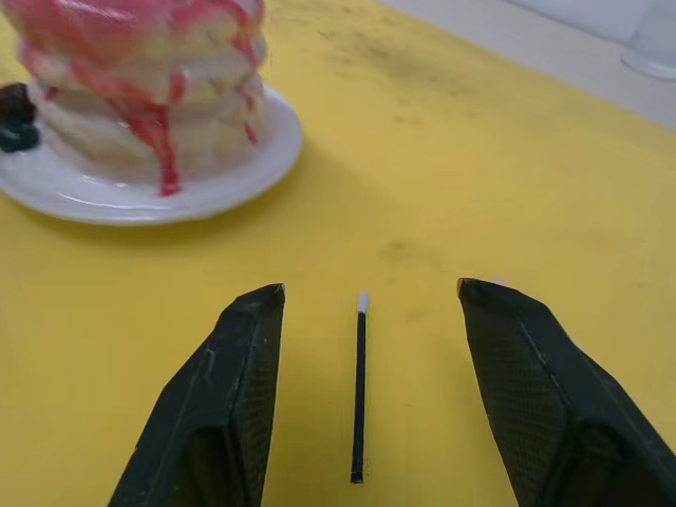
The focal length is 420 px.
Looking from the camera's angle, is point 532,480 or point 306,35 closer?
point 532,480

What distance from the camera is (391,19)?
36.8 centimetres

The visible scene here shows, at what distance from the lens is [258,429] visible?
75mm

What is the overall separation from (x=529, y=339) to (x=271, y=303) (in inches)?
2.17

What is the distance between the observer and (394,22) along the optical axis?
36.2 centimetres

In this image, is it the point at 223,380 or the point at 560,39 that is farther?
the point at 560,39

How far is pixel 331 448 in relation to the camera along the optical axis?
0.101m

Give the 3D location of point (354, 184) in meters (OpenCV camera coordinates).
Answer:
(0.008, -0.031, 0.182)

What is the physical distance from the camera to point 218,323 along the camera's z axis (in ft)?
0.264

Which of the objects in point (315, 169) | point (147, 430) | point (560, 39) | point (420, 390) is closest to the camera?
point (147, 430)

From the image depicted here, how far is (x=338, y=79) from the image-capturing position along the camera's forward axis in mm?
261

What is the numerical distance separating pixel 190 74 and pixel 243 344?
0.098m

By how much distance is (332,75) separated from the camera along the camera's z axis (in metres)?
0.263

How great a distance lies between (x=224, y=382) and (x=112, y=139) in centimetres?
10.5

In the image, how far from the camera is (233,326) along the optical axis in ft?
0.259

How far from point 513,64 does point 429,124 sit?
149 mm

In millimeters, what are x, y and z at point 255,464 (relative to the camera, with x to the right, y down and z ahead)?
(-14, 36, 71)

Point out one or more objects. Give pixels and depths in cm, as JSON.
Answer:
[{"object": "dark match", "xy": [359, 390], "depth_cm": 11.3}]
